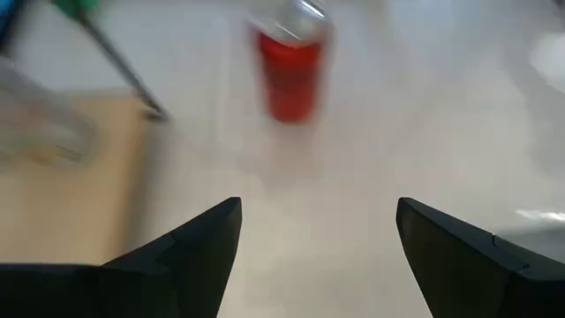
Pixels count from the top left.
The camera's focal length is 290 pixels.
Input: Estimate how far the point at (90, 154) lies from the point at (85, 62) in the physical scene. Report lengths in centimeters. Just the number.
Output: 16.9
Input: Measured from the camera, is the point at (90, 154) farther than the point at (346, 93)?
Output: No.
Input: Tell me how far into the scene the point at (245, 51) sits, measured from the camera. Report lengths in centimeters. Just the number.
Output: 35.6
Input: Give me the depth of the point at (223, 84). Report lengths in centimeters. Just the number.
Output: 34.1
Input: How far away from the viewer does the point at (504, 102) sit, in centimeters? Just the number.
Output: 32.2
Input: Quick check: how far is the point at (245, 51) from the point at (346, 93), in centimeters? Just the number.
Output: 13.6
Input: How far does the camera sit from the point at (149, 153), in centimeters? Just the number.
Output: 31.2
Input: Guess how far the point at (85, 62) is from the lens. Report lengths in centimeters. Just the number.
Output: 35.8
